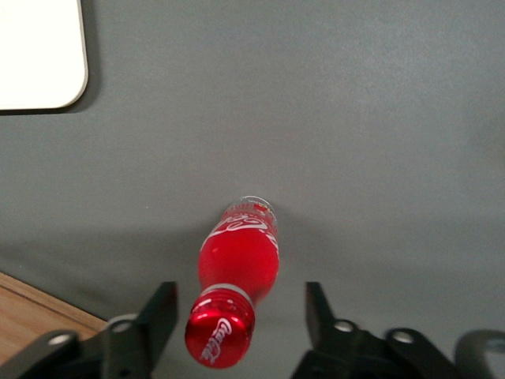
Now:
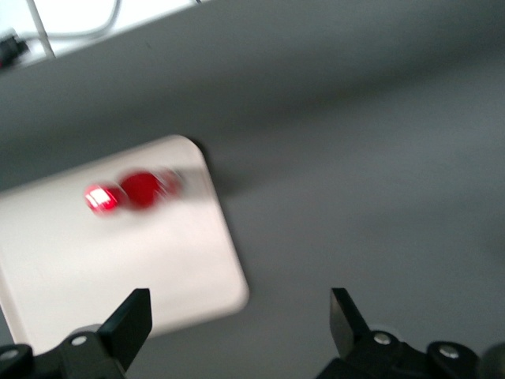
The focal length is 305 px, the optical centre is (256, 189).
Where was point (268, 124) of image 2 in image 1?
out of view
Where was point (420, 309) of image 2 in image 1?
[351, 197]
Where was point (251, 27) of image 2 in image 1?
out of view
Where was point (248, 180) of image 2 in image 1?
out of view
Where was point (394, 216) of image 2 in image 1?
[353, 35]
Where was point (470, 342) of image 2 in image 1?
[406, 264]
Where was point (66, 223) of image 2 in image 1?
out of view
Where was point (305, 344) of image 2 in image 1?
[166, 203]
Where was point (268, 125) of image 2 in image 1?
out of view
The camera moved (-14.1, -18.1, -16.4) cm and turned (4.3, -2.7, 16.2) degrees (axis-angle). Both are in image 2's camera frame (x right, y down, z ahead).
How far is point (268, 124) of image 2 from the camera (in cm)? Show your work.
In image 1: out of view, so can't triangulate
Estimated depth: about 44.0 cm
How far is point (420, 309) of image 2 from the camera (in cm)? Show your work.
In image 1: (351, 197)
Lens distortion: small
Corrected for the turn = (351, 197) rotated by (-4.3, 2.7, -16.2) degrees = (369, 191)
Disparity in y = 191 - 309 = -118 px
Pixels from centre = 191 - 189 = 2 px
Depth = (focal length * move down - pixels from centre * move ahead) / disparity = (305 * (-18.1) - 2 * (-16.4)) / (-118) = (-5520.5 - (-32.8)) / (-118) = -5487.7 / (-118) = 46.5 cm
